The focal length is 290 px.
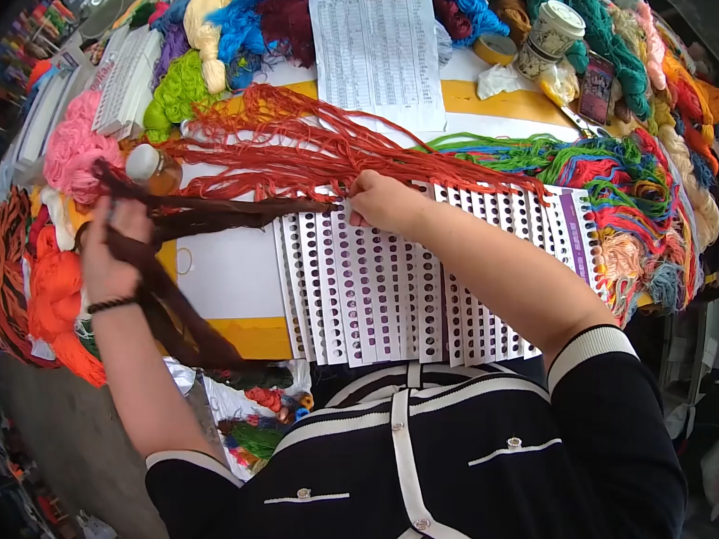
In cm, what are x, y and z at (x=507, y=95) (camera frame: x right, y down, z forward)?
(27.0, -32.6, 42.1)

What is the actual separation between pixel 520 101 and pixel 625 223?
0.295 meters

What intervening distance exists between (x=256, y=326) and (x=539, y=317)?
0.374 m

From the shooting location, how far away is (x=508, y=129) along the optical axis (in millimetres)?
418

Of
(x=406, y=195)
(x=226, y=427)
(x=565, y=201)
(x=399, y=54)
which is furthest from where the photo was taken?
(x=226, y=427)

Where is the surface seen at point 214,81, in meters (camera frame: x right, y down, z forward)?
(-0.274, -0.347, 0.410)

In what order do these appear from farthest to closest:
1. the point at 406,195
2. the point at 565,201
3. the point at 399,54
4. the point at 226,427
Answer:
the point at 226,427 > the point at 399,54 > the point at 565,201 > the point at 406,195

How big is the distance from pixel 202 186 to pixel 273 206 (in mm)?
153

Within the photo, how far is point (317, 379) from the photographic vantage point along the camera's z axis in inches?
20.00

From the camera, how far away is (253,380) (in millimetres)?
936

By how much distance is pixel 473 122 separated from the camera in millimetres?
420

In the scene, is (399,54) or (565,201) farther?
(399,54)

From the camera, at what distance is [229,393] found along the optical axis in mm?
1035

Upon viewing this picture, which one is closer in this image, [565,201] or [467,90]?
[565,201]

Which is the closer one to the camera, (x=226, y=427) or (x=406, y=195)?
(x=406, y=195)

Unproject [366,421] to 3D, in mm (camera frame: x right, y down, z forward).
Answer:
(6, 152, 264)

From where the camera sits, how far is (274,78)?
1.467 feet

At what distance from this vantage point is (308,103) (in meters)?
0.430

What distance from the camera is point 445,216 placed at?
10.88 inches

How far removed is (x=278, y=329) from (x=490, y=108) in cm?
51.6

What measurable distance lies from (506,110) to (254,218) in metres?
0.473

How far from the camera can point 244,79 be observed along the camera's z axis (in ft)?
1.414

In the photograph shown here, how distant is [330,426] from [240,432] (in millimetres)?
1000
